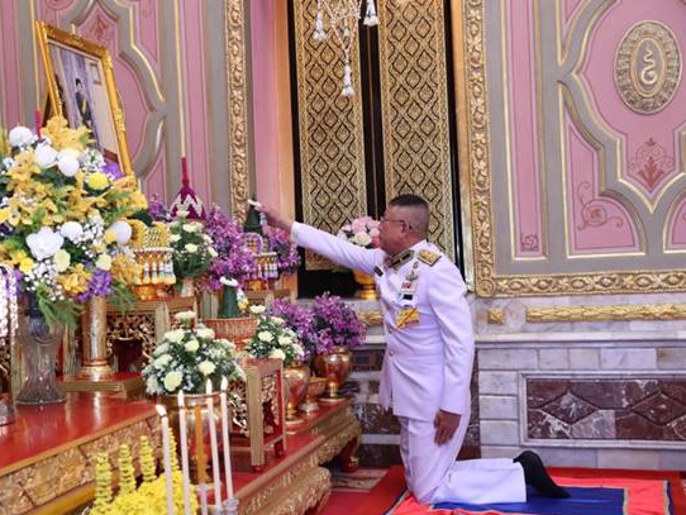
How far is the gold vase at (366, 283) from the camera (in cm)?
558.6
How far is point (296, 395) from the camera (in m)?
4.371
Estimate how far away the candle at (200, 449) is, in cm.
179.0
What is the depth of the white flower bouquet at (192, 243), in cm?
382.2
